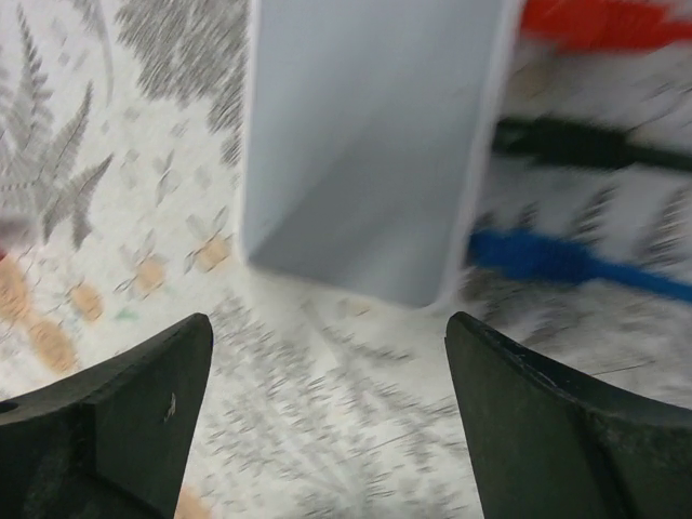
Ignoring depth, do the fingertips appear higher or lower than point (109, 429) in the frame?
The fingertips are higher in the frame.

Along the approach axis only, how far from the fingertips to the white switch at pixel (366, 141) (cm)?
The white switch at pixel (366, 141) is 2.6 cm ahead.

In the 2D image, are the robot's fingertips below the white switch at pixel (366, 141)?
Yes.

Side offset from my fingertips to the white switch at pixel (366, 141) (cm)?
Approximately 1.0 cm right.

